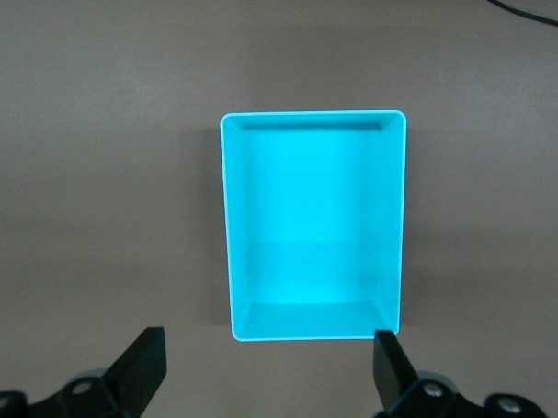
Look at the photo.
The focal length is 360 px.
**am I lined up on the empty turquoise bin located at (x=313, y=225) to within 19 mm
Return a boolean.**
false

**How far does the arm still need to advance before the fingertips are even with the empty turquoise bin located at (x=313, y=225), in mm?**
412

